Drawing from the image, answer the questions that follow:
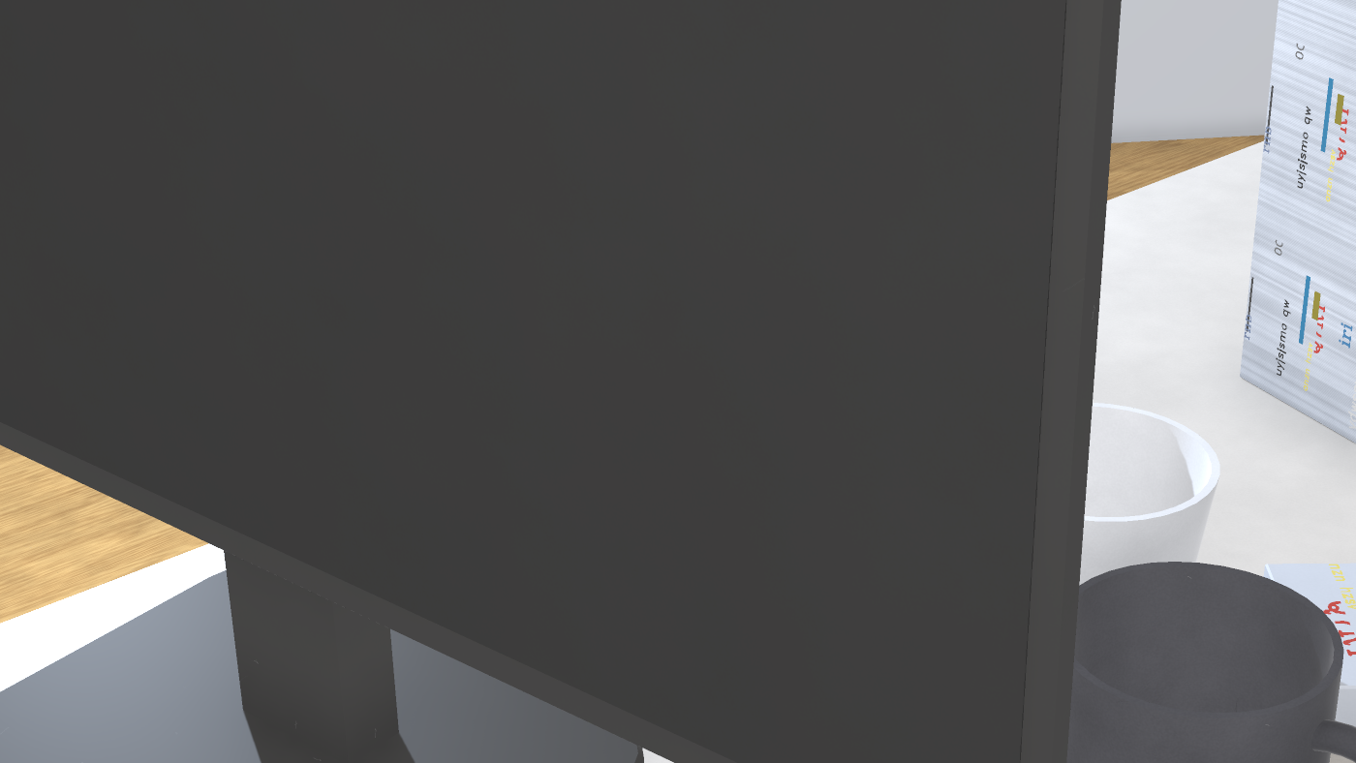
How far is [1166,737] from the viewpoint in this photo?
71.6cm

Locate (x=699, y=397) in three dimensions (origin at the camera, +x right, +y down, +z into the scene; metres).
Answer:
(0.006, 0.004, 0.635)

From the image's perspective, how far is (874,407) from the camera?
0.596 meters

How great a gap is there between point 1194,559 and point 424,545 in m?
0.282

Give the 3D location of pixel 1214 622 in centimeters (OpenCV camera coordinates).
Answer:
(18.0, 8.1, 79.4)

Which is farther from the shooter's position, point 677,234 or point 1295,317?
point 1295,317

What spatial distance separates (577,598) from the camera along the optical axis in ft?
2.293

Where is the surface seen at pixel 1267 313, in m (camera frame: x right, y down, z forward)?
(0.269, -0.031, 1.077)

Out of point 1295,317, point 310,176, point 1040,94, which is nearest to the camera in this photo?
point 1040,94

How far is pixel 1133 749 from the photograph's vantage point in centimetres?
72.4

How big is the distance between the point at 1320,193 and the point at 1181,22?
2.527m

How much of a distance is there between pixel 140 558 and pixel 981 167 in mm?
2090

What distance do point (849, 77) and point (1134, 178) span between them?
2935 mm

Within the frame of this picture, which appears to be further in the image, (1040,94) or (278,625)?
(278,625)

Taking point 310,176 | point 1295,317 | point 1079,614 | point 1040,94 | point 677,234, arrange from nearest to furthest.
point 1040,94, point 677,234, point 310,176, point 1079,614, point 1295,317

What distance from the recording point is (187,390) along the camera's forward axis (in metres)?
0.789

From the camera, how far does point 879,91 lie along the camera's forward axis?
0.558m

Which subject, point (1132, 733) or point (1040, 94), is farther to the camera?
point (1132, 733)

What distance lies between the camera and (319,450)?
754mm

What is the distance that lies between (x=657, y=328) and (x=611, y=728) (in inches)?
5.60

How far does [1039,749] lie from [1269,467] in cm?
46.0

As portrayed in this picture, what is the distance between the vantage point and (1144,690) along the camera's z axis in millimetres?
809

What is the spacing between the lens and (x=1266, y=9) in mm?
3476
